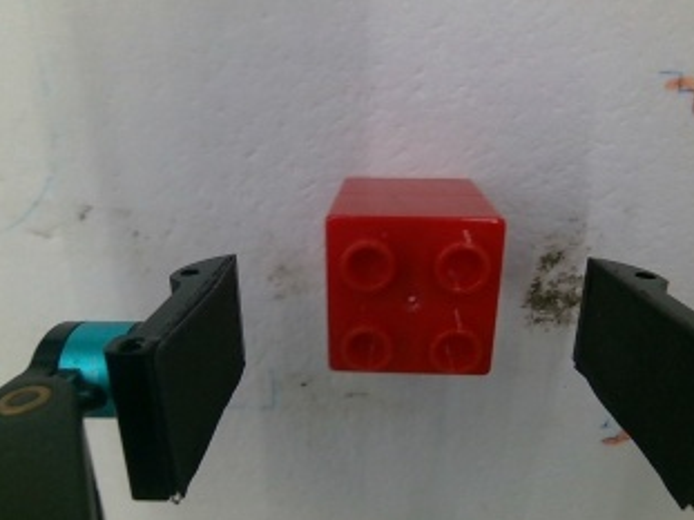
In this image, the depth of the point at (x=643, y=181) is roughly 11.7cm.
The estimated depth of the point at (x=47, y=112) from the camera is 12.3cm.
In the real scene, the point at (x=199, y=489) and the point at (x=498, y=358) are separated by 10.7cm, point to point.
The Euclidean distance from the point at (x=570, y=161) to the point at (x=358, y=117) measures 5.3cm.
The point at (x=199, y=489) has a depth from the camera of 16.1cm.
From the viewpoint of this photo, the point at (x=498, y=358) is 13.6cm away.
